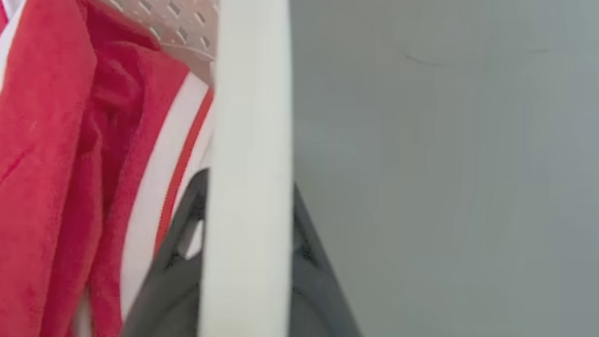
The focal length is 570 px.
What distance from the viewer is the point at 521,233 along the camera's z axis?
24.8 cm

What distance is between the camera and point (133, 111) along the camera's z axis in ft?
0.594

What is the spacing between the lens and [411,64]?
0.259 metres

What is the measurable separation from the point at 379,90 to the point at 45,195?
15.3 centimetres

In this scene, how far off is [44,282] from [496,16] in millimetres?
214

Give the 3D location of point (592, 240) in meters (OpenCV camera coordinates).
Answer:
(0.115, 0.027, 0.245)

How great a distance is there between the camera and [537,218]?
248 millimetres

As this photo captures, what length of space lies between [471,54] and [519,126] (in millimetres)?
37

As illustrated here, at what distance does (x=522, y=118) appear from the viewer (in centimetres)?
25.3

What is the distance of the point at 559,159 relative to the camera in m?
0.250

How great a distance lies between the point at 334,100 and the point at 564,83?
97 mm

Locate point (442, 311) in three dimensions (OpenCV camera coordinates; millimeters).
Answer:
(57, 56, 247)

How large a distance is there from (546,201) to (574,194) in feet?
0.037

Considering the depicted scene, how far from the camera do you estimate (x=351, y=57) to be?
261 mm

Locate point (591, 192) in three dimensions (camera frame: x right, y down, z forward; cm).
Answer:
(11.7, 0.9, 24.7)

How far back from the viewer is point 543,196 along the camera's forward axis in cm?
24.9

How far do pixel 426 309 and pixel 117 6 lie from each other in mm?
171

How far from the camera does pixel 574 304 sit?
0.797 feet
